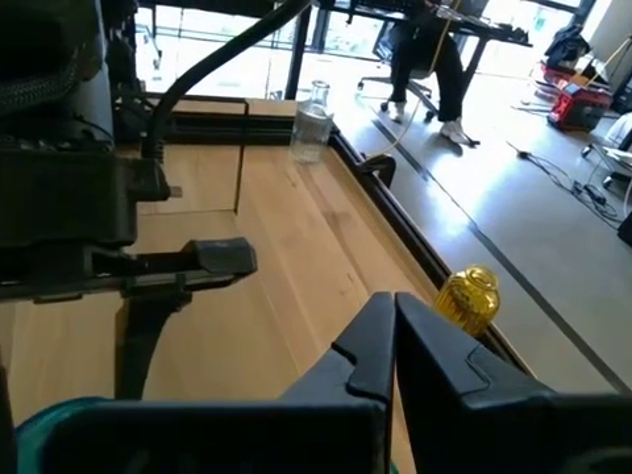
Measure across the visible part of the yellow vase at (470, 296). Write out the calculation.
Actual size ≈ 5.9 cm
Endpoints: (446, 280), (496, 313)
Size in the image = √((496 − 446)² + (313 − 280)²) = 60 px
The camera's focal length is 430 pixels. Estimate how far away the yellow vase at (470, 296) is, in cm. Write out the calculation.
Depth = focal length × actual size ÷ size in the image = 430 × 5.9 ÷ 60 = 42.3 cm
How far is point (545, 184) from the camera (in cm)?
308.3
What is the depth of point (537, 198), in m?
2.895
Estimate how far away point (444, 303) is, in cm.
45.7
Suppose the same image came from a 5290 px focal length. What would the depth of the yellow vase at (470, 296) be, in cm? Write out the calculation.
Depth = focal length × actual size ÷ size in the image = 5290 × 5.9 ÷ 60 = 520.2 cm
